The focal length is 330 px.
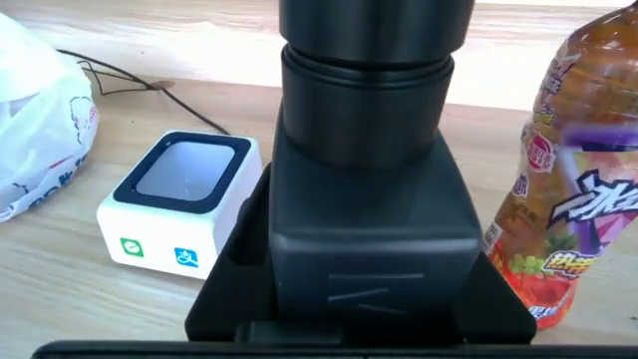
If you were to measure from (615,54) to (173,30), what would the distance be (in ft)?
1.873

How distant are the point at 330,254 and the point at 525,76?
1.576 ft

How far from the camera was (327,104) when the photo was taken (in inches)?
2.53

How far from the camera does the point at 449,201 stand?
0.065m

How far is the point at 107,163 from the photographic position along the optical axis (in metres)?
0.375

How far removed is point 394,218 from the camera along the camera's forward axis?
2.46 inches

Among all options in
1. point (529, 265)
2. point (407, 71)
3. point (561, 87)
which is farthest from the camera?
point (529, 265)

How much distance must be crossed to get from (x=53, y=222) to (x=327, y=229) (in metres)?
0.341

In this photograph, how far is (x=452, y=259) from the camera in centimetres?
6.2

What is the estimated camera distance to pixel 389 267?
0.063 meters

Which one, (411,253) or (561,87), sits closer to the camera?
(411,253)

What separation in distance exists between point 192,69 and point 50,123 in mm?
278

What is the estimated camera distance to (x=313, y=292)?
66 mm

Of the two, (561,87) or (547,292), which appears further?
(547,292)

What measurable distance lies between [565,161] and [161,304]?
26.0 cm

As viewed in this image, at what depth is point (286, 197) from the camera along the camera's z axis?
0.065 m

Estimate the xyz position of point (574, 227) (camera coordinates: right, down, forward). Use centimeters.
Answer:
(12.8, 2.5, 16.1)

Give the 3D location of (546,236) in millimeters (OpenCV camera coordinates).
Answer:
(122, 31, 172)

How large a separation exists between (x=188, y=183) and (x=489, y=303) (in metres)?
0.230

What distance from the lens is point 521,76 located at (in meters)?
0.428

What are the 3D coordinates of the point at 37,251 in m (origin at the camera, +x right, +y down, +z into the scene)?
(-0.234, 0.061, 0.269)

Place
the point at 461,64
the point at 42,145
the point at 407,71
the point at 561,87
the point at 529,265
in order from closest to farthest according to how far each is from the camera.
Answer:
1. the point at 407,71
2. the point at 561,87
3. the point at 529,265
4. the point at 42,145
5. the point at 461,64

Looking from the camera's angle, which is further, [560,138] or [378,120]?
[560,138]
